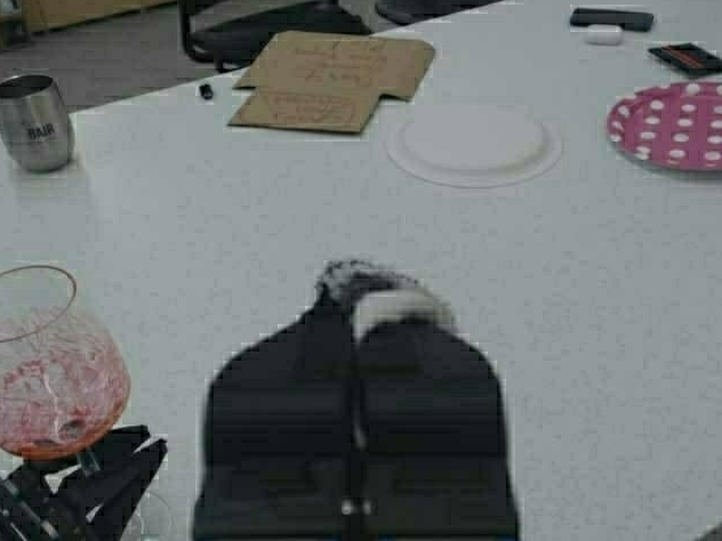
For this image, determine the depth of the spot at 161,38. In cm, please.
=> Approximately 348.4 centimetres.
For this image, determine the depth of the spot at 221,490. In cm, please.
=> 9.2 centimetres or so.
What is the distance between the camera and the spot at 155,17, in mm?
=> About 3693 millimetres.
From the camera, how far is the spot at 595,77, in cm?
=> Approximately 99.2 centimetres.
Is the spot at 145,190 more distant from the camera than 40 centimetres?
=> Yep
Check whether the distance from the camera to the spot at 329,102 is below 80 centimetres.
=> Nope
